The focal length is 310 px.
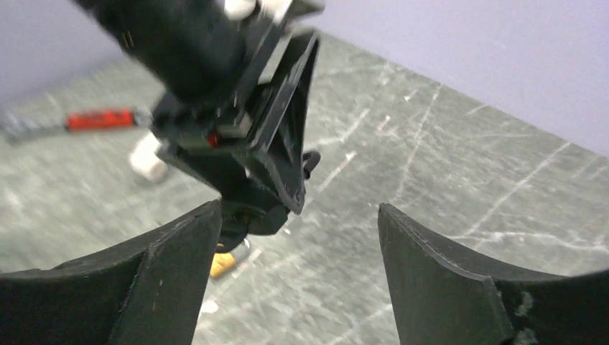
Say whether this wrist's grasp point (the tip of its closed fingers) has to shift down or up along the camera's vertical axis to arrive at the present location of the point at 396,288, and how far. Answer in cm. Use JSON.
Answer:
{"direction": "down", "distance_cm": 2.6}

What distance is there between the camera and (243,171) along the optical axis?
0.816ft

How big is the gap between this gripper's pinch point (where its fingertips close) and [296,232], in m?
0.266

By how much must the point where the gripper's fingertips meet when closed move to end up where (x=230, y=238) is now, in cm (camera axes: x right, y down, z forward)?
(-4.8, 2.7, 6.2)

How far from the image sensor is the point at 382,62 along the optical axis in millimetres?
664

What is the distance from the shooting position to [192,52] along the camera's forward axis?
6.23 inches

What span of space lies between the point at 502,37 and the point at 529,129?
0.555 ft

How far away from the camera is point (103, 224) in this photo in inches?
15.75

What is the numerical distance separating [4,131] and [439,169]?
686 millimetres

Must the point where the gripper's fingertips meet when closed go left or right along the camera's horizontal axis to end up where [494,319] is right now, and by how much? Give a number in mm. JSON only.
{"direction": "right", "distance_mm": 39}

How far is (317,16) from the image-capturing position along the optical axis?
726mm

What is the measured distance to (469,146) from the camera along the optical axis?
521mm

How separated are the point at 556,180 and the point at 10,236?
772 millimetres

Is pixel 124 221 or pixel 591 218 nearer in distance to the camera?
pixel 124 221

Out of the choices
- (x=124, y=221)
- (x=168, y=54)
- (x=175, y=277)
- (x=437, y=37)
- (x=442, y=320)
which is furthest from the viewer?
(x=437, y=37)

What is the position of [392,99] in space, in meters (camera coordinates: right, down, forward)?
(0.156, -0.135, 0.588)

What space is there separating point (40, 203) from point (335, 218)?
39.8 centimetres

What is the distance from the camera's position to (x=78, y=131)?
497 mm

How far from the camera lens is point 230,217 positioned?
226 mm

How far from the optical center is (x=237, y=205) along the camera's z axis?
220 mm

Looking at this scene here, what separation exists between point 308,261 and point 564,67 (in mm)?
502

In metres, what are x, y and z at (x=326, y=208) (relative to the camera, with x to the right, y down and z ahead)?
(0.022, 0.051, 0.432)

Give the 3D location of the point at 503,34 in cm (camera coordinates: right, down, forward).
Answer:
(32.3, -22.7, 51.4)

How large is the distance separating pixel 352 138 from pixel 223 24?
37.3 centimetres

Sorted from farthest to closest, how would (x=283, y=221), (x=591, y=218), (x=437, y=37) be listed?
1. (x=437, y=37)
2. (x=591, y=218)
3. (x=283, y=221)

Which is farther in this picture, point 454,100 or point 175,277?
point 454,100
